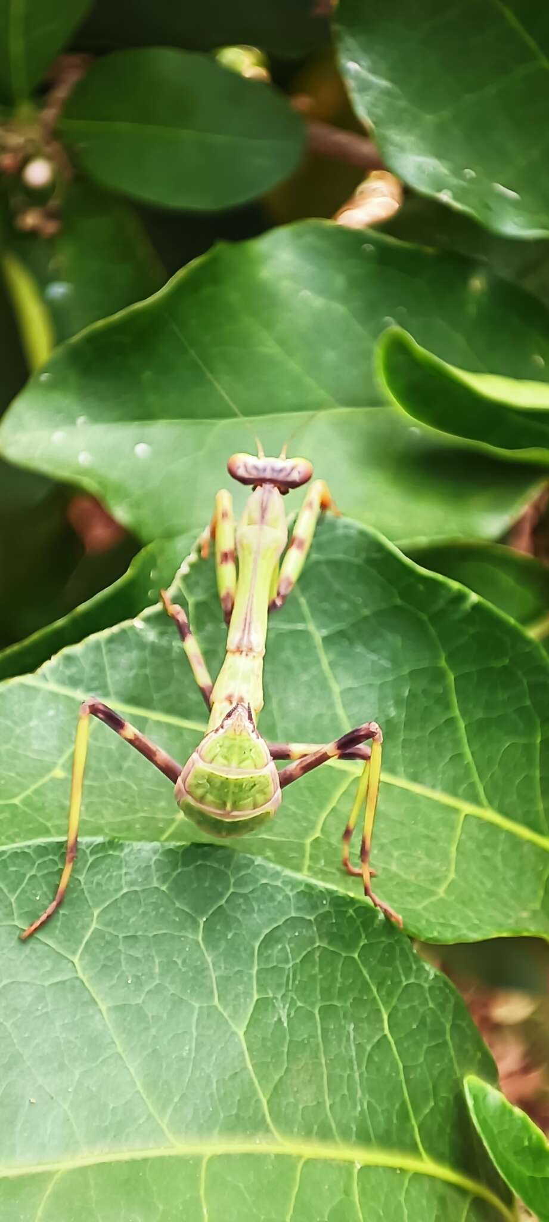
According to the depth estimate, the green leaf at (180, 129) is four inches from the camera.
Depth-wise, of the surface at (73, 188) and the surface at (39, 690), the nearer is the surface at (39, 690).
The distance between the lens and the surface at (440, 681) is four inches.
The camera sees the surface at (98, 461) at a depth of four inches.
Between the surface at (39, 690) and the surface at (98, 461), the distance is one inch.
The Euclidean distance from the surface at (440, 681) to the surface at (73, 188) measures three inches.
